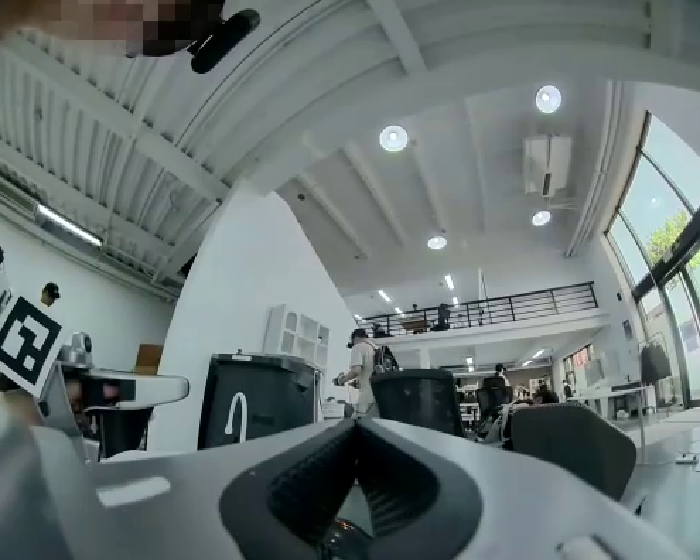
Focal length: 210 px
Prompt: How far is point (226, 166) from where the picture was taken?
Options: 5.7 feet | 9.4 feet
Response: 5.7 feet

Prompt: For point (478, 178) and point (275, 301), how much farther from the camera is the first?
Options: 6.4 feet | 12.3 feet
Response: 6.4 feet

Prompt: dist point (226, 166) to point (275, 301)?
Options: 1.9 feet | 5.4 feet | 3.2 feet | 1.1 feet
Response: 5.4 feet

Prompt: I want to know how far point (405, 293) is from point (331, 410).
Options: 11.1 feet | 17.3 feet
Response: 17.3 feet

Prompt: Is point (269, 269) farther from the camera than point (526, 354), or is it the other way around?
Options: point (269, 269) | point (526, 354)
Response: point (526, 354)

